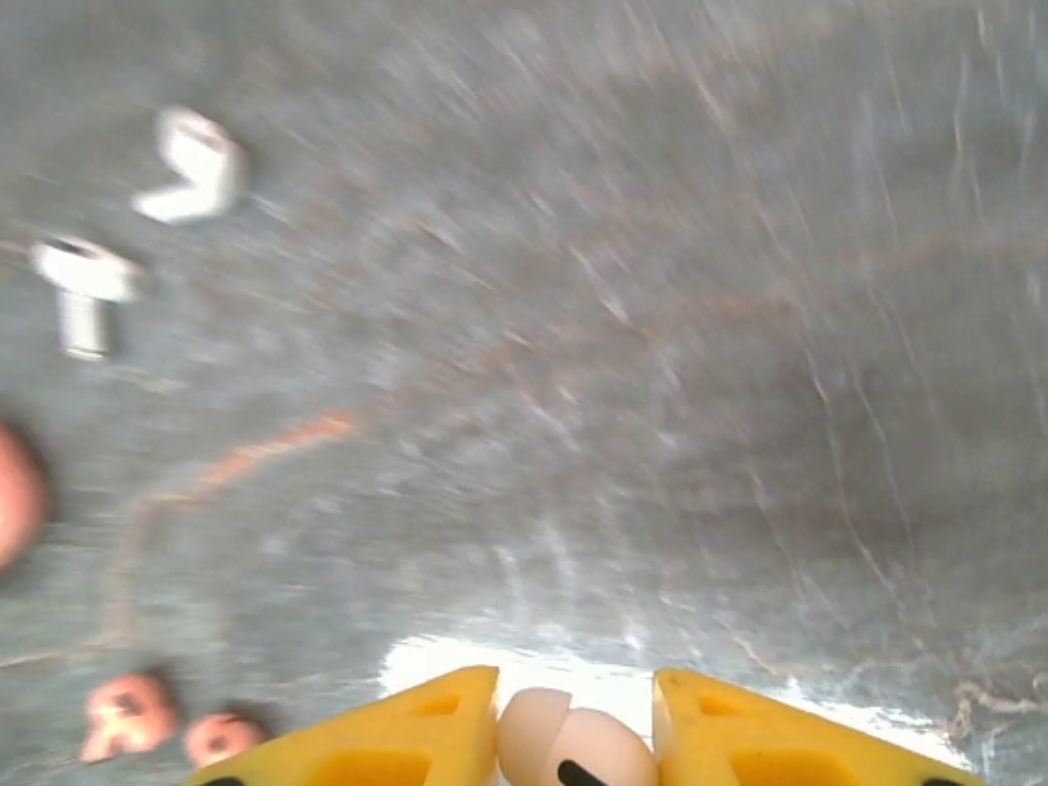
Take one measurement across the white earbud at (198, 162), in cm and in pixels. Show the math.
True size ≈ 2.9 cm
Opposite edges: (179, 223), (211, 121)
Size in pixels = sqrt((211 - 179)^2 + (223 - 121)^2) = 107 px
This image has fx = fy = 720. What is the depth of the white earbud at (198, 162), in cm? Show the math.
Distance from the camera = focal length * true size / size in pixels = 720 * 2.9 / 107 = 19.5 cm
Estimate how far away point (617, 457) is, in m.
0.164
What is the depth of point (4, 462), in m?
0.208
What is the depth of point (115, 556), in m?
0.211
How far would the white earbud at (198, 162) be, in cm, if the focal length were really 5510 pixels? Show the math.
Distance from the camera = focal length * true size / size in pixels = 5510 * 2.9 / 107 = 149.3 cm
